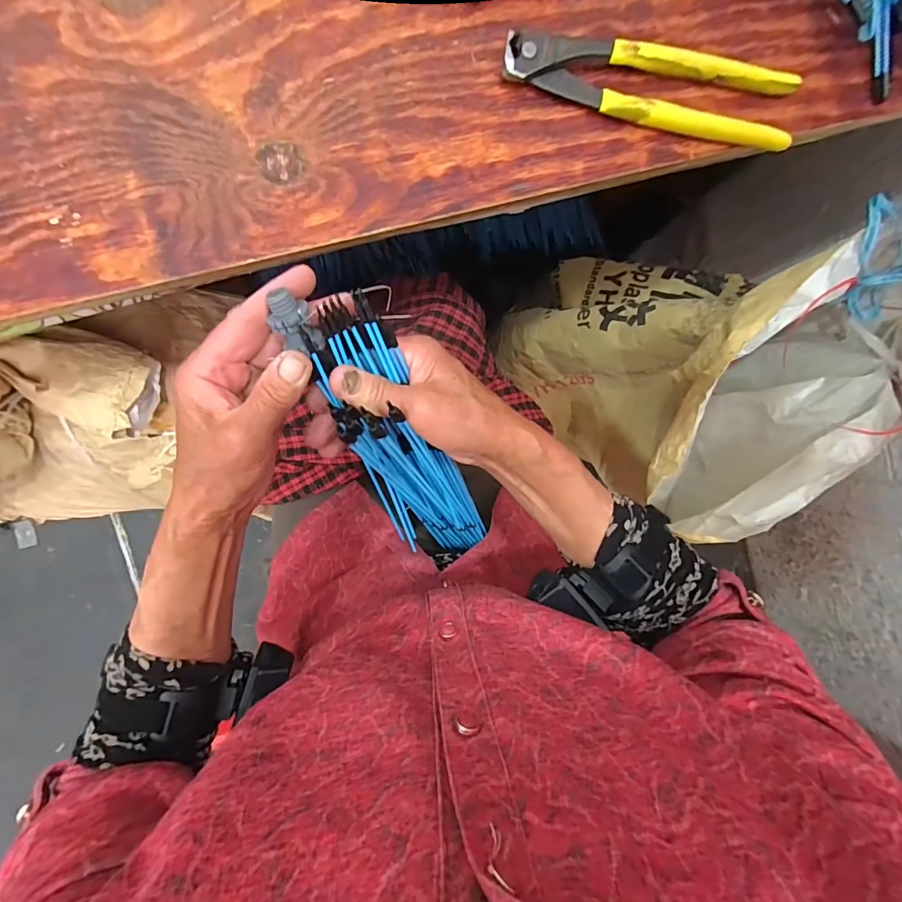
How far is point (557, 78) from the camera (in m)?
0.29
